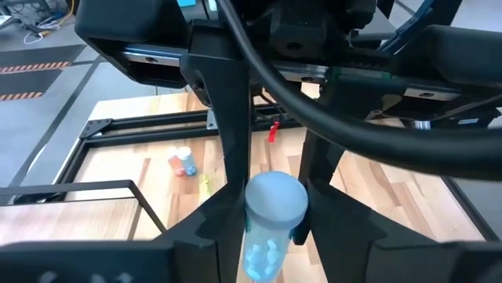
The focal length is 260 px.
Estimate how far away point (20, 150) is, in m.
1.792
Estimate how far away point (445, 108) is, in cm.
13.4
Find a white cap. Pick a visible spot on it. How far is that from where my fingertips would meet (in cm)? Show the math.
Where the fingertips would meet: at (276, 188), depth ≈ 11.0 cm
White cap: at (276, 196), depth ≈ 10.2 cm
Forward = object depth − fingertip depth = 10.2 − 11.0 = -0.8 cm
Right of the fingertips ≈ -0.1 cm
Down from the fingertips ≈ 0.2 cm
Distance = √(forward² + right² + down²) = √((-0.8)² + (-0.1)² + 0.2²) = 0.8 cm
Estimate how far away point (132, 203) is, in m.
0.302
